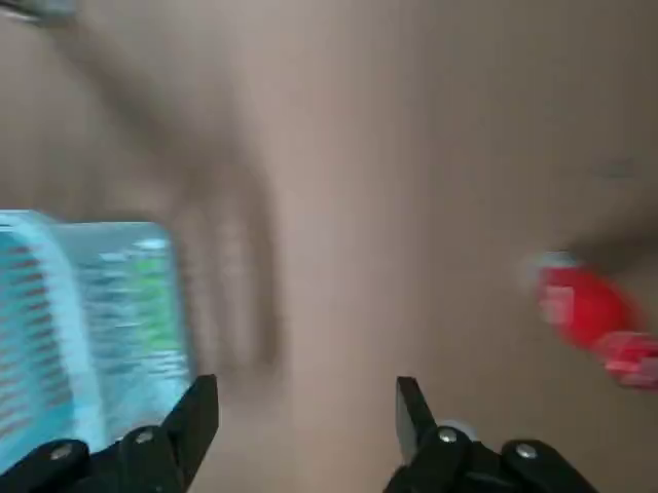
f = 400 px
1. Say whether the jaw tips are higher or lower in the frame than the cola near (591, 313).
lower
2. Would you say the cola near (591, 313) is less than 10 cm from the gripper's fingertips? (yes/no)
no
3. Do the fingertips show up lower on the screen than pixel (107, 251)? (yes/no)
yes
